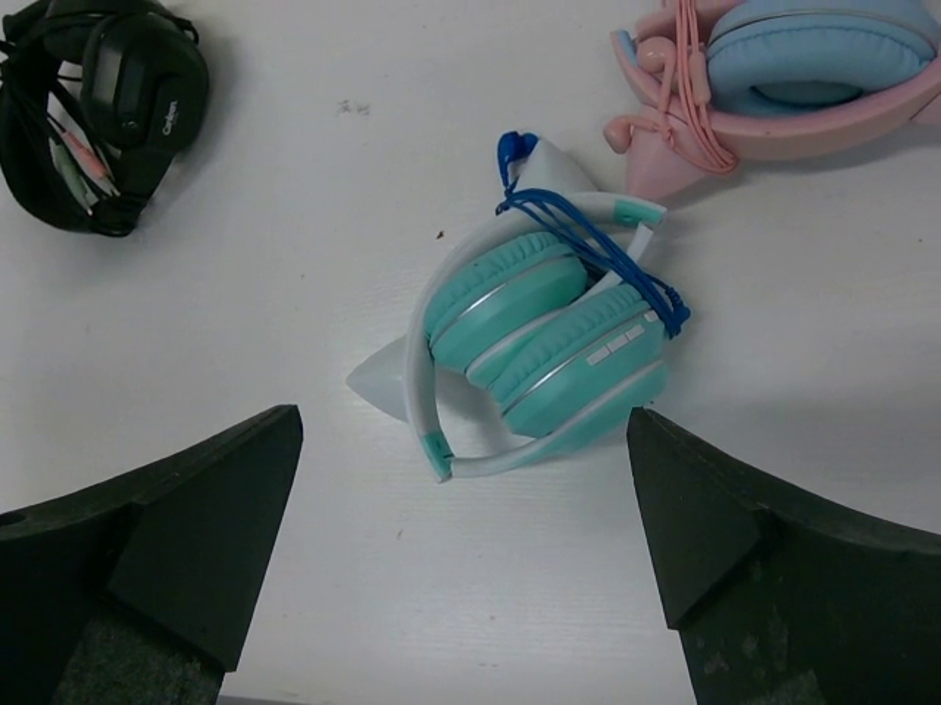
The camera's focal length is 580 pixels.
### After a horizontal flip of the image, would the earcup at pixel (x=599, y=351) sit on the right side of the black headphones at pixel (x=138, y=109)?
no

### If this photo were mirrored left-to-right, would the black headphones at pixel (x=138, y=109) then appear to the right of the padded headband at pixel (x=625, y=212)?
yes

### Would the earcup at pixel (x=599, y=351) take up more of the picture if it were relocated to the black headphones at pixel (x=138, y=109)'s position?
no

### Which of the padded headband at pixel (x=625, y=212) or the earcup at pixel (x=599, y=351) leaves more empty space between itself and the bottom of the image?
the padded headband

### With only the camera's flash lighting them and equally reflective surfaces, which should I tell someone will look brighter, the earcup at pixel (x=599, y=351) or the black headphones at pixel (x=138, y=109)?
the earcup

